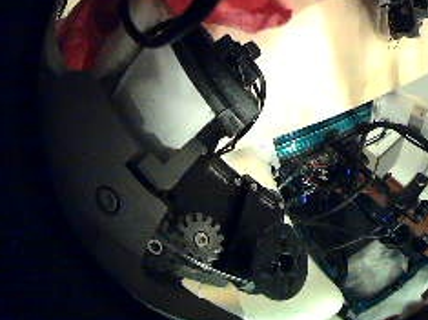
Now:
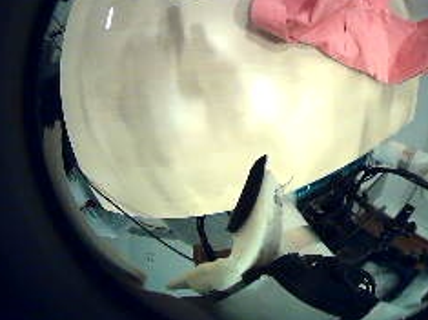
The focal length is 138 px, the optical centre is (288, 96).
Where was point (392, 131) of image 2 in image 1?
[403, 82]
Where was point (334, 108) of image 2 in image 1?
[297, 29]
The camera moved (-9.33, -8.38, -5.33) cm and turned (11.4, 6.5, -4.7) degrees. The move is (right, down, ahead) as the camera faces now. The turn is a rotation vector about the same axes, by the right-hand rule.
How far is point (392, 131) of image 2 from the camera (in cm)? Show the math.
Same point in image 1: (403, 82)
Lens distortion: too large to triangulate
Estimated depth ~ 44.6 cm
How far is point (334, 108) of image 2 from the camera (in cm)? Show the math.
Same point in image 1: (297, 29)
Lens distortion: too large to triangulate
Estimated depth ~ 26.5 cm
